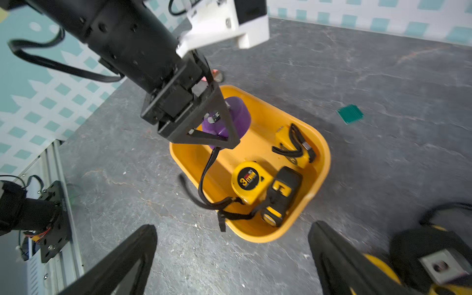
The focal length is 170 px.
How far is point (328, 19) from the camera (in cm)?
40.9
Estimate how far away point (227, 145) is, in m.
0.203
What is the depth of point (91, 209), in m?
0.389
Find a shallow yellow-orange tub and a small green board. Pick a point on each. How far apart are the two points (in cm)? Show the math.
Shallow yellow-orange tub: at (259, 152), depth: about 30.8 cm
Small green board: at (349, 113), depth: about 28.2 cm
Gap in the image plane: about 16.2 cm
Depth gap = 30.8 - 28.2 = 2.6 cm
Straight-line distance = sqrt(gap in the image plane^2 + depth gap^2) = sqrt(16.2^2 + 2.6^2) = 16.4 cm
